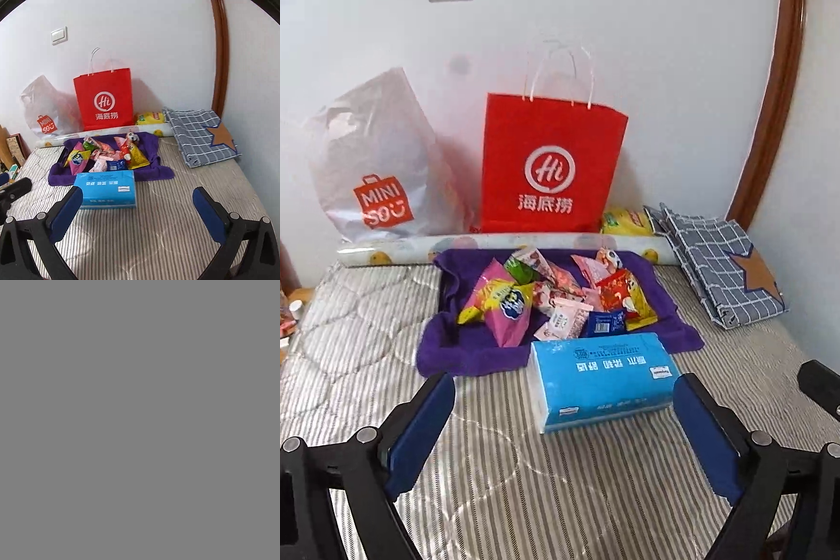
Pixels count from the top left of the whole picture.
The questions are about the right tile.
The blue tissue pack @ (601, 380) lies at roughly 0.275 meters from the camera.
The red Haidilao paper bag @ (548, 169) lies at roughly 0.473 meters from the camera.
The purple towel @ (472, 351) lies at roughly 0.305 meters from the camera.
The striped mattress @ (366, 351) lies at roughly 0.313 meters from the camera.
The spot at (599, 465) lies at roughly 0.255 meters from the camera.
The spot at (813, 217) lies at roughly 0.501 meters from the camera.
